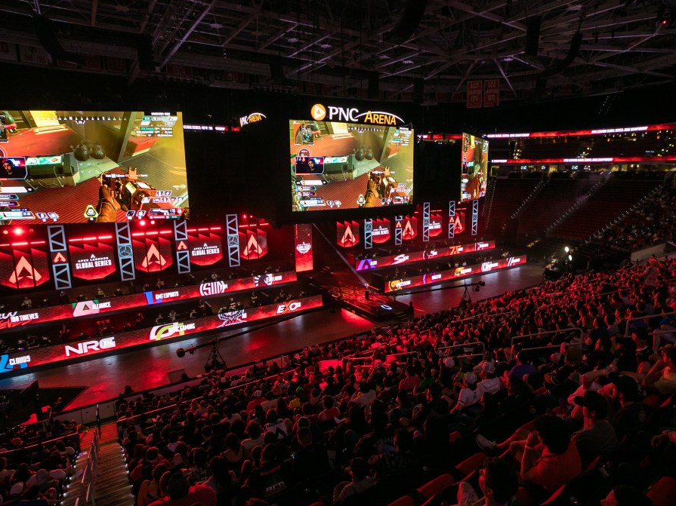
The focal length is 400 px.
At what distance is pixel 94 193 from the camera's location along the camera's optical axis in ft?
54.8

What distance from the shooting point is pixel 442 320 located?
604 inches

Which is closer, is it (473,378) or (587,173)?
(473,378)

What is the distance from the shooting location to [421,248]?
2812 centimetres

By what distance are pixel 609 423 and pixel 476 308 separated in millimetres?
13413

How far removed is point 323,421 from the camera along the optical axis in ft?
20.5

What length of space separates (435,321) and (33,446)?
39.4 ft

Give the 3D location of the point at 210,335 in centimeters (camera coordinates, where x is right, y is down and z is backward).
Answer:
(-584, 386, -1927)

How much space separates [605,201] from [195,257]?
30526mm

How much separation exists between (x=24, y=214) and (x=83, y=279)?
4.62m

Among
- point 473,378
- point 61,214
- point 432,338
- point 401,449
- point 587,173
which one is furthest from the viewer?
point 587,173

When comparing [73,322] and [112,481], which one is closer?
[112,481]

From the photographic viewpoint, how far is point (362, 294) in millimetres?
22360

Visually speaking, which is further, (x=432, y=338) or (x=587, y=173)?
(x=587, y=173)

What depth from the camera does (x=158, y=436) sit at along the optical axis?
25.4ft

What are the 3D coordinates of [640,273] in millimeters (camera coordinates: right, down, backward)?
(10915, 735, -13536)

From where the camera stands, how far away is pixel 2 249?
18303mm

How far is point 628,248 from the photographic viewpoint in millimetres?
23408

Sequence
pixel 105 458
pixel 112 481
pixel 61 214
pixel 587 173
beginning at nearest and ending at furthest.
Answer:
pixel 112 481 < pixel 105 458 < pixel 61 214 < pixel 587 173

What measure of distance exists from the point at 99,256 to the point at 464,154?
69.9 ft

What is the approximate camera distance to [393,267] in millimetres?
26729

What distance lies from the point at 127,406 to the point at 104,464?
3188mm

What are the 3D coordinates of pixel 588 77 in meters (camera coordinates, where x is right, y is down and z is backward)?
(16.01, -11.21, -24.02)
